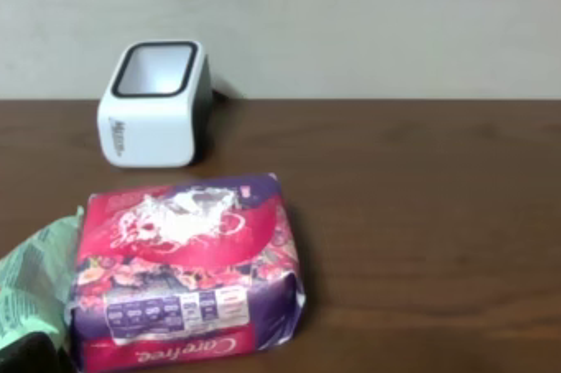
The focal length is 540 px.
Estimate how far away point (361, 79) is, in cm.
59.4
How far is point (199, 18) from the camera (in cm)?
57.7
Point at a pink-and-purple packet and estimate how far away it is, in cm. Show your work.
Pixel: (186, 288)
Edge pixels: (72, 288), (295, 256)
Size in the image = sqrt((295 - 72)**2 + (288 - 256)**2) = 225 px
Actual size ~ 12.0 cm
Depth = focal length * actual size / size in the image = 540 * 12.0 / 225 = 28.8 cm
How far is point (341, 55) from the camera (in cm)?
58.1
